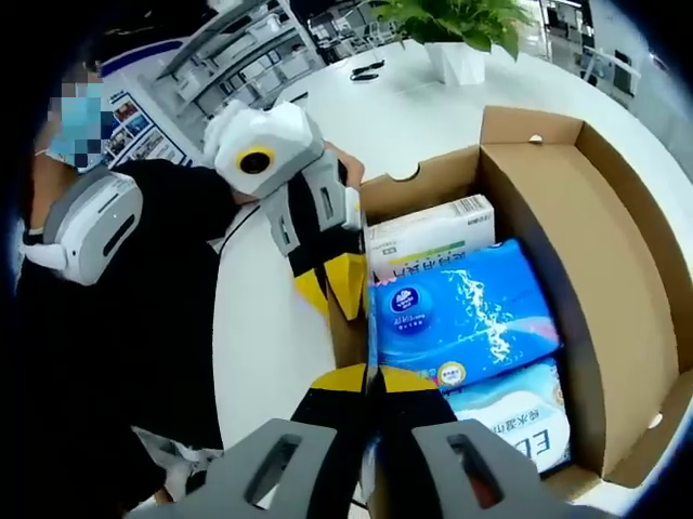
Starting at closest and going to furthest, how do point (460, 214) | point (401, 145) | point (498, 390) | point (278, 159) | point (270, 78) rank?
1. point (498, 390)
2. point (278, 159)
3. point (460, 214)
4. point (401, 145)
5. point (270, 78)

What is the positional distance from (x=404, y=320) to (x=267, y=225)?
0.319 metres

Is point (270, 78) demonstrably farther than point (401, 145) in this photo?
Yes

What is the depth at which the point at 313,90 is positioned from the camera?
771 mm

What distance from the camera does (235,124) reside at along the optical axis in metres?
0.126

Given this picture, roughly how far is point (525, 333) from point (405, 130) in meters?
0.382

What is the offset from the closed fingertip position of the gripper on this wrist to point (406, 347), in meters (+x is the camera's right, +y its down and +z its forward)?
(0.019, 0.002, 0.021)

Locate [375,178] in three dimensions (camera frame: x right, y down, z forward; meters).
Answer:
(0.011, -0.076, 0.193)

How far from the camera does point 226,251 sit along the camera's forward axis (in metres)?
0.407

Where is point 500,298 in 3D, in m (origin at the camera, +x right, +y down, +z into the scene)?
(0.097, 0.024, 0.138)

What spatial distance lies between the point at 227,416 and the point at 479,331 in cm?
34.9

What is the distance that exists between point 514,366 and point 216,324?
1.366ft

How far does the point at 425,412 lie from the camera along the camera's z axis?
65 millimetres

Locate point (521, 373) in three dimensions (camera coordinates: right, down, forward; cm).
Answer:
(10.8, 7.4, 11.4)

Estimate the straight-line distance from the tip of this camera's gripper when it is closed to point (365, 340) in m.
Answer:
0.047

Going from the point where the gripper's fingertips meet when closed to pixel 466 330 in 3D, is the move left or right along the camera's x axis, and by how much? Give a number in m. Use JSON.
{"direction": "right", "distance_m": 0.058}

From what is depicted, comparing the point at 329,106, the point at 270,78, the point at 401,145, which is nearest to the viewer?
the point at 401,145

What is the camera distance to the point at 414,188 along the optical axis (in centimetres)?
20.0

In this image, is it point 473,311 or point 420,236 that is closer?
point 473,311

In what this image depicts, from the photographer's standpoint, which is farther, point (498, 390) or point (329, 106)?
point (329, 106)

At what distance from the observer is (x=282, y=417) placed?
0.705 ft

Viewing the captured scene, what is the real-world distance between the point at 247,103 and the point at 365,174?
2.218 m

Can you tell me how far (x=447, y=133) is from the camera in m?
0.320

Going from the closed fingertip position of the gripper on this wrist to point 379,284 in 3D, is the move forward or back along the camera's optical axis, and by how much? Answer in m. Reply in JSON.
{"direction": "forward", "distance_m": 0.055}

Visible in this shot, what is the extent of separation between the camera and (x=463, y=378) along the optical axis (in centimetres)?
12.6

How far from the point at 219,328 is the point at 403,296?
0.324m

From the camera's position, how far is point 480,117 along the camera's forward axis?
1.031 feet
